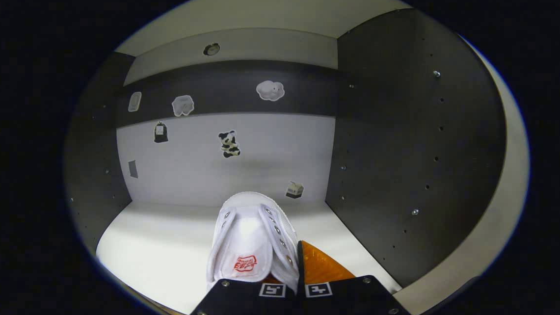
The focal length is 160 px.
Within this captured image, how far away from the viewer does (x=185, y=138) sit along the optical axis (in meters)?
0.256

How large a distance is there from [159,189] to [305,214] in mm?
337

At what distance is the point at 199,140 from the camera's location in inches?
10.37

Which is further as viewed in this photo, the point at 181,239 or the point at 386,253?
the point at 181,239

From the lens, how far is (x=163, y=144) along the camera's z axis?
24.9 cm

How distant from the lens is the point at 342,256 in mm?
176

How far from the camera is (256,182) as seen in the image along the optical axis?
30.9 centimetres

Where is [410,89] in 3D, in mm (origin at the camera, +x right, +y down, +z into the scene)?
(138, -89, 110)

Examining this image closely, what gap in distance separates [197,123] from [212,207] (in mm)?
201

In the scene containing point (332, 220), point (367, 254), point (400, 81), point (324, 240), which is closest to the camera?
point (400, 81)

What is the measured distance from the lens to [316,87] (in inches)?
10.59

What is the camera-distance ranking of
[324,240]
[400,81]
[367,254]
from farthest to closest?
1. [324,240]
2. [367,254]
3. [400,81]

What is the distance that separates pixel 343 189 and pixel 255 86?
0.884ft

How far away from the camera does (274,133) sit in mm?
286

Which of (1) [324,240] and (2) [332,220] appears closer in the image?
(1) [324,240]

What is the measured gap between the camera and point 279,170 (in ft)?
1.016

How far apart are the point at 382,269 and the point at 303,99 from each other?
0.351 meters

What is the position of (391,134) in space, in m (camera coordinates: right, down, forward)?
(0.133, -0.035, 0.151)

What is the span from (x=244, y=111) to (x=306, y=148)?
143mm

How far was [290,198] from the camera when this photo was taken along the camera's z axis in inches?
13.21

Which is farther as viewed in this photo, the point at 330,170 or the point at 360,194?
the point at 330,170

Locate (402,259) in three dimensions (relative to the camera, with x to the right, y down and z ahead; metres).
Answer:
(0.138, 0.131, 0.098)

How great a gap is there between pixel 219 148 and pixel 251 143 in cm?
6.2
